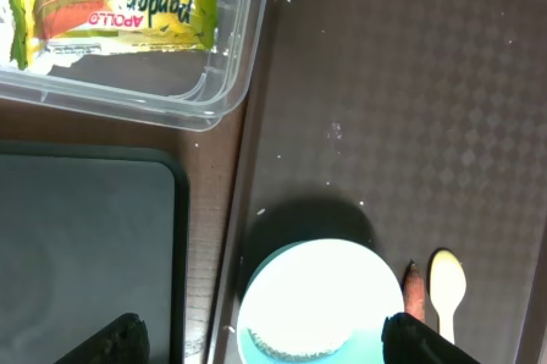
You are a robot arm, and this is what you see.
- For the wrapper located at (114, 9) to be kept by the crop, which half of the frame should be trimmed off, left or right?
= right
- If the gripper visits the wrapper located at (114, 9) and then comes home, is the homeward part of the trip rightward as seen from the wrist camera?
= yes
